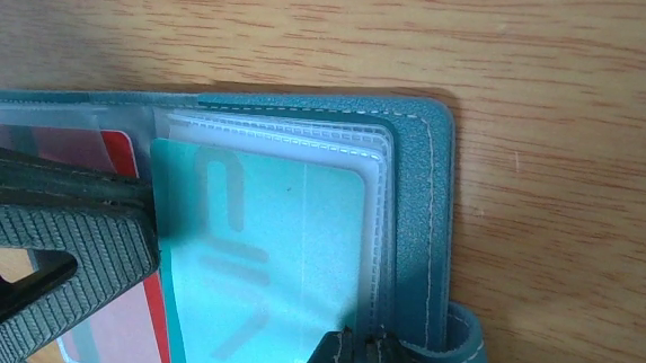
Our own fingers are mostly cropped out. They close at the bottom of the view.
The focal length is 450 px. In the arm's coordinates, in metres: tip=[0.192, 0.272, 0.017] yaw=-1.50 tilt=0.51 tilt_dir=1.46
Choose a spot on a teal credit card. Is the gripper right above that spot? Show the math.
Teal credit card: pixel (271, 268)
Going straight down, the gripper lands at: (360, 354)
Gap right in the picture ~ -0.022 m
Gap up in the picture ~ 0.017 m
Picture right, in the arm's axes = (cos(yaw), sin(yaw)) = (cos(-1.50), sin(-1.50)) = (0.071, -0.997)
Picture up, in the arm's axes = (-sin(yaw), cos(yaw)) = (0.997, 0.071)
Move = gap right * picture right + gap up * picture up = -0.022 * (0.071, -0.997) + 0.017 * (0.997, 0.071) = (0.015, 0.023) m
Goal = tip + move = (0.192, 0.272) + (0.015, 0.023) = (0.207, 0.295) m
Distance to move = sqrt(0.015**2 + 0.023**2) = 0.027 m
Lined up (within 0.02 m)? 0.027 >= 0.02, so no
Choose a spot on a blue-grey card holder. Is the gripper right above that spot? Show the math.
Blue-grey card holder: pixel (422, 212)
Going straight down, the gripper lands at: (360, 354)
Gap right in the picture ~ 0.010 m
Gap up in the picture ~ 0.033 m
Picture right, in the arm's axes = (cos(yaw), sin(yaw)) = (cos(-1.50), sin(-1.50)) = (0.071, -0.997)
Picture up, in the arm's axes = (-sin(yaw), cos(yaw)) = (0.997, 0.071)
Move = gap right * picture right + gap up * picture up = 0.010 * (0.071, -0.997) + 0.033 * (0.997, 0.071) = (0.034, -0.008) m
Goal = tip + move = (0.192, 0.272) + (0.034, -0.008) = (0.226, 0.264) m
Distance to move = sqrt(0.034**2 + (-0.008)**2) = 0.035 m
Lined up (within 0.02 m)? 0.035 >= 0.02, so no
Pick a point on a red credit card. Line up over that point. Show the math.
Red credit card: pixel (118, 150)
Going straight down, the gripper lands at: (360, 354)
Gap right in the picture ~ -0.072 m
Gap up in the picture ~ 0.037 m
Picture right, in the arm's axes = (cos(yaw), sin(yaw)) = (cos(-1.50), sin(-1.50)) = (0.071, -0.997)
Picture up, in the arm's axes = (-sin(yaw), cos(yaw)) = (0.997, 0.071)
Move = gap right * picture right + gap up * picture up = -0.072 * (0.071, -0.997) + 0.037 * (0.997, 0.071) = (0.032, 0.074) m
Goal = tip + move = (0.192, 0.272) + (0.032, 0.074) = (0.224, 0.346) m
Distance to move = sqrt(0.032**2 + 0.074**2) = 0.081 m
Already lined up (within 0.02 m)? 0.081 >= 0.02, so no
